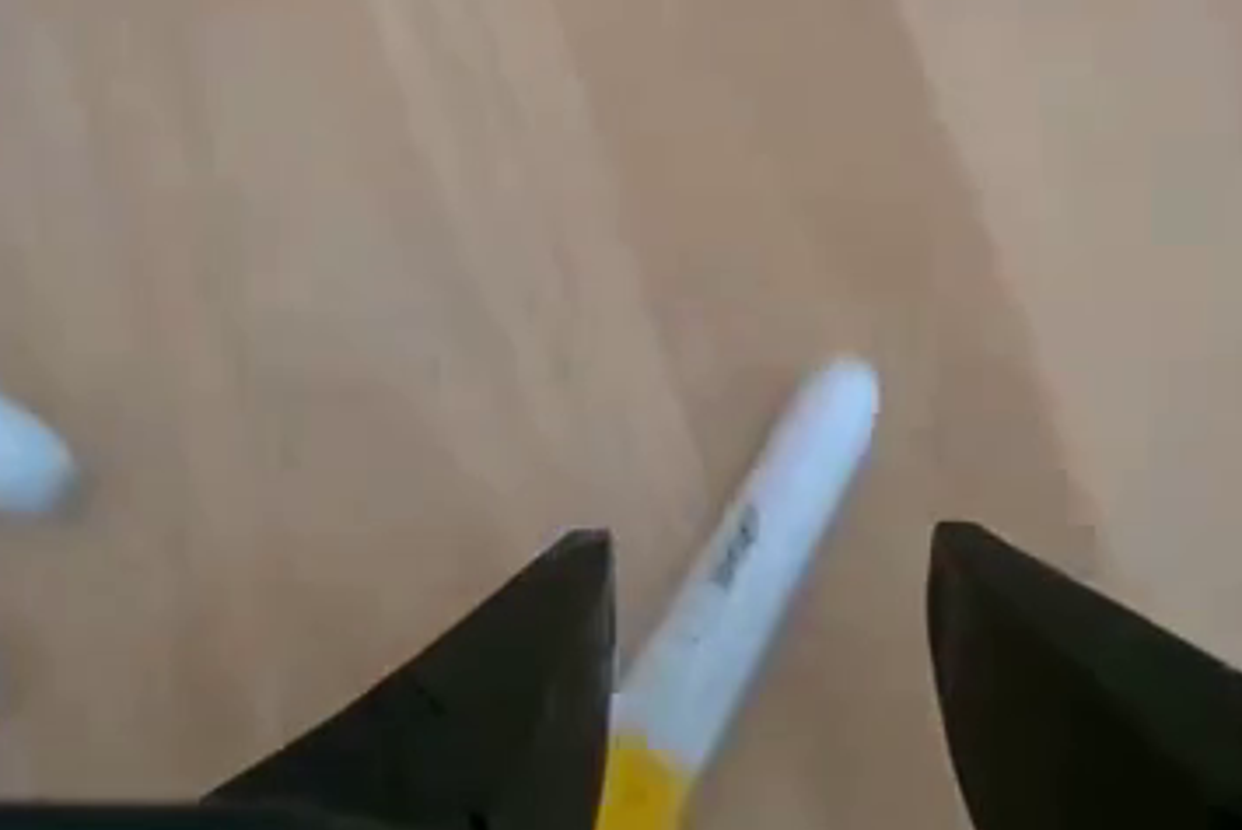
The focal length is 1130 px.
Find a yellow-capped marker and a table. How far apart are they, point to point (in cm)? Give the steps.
Yellow-capped marker: at (718, 614), depth ≈ 13.2 cm
Table: at (1208, 159), depth ≈ 16.7 cm
Gap across the image ≈ 9.6 cm
Depth gap = 16.7 - 13.2 = 3.5 cm
Total distance = √(gap across the image² + depth gap²) = √(9.6² + 3.5²) = 10.2 cm
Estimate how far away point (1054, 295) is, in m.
0.157
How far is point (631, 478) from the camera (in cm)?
14.0
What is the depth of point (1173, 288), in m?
0.161
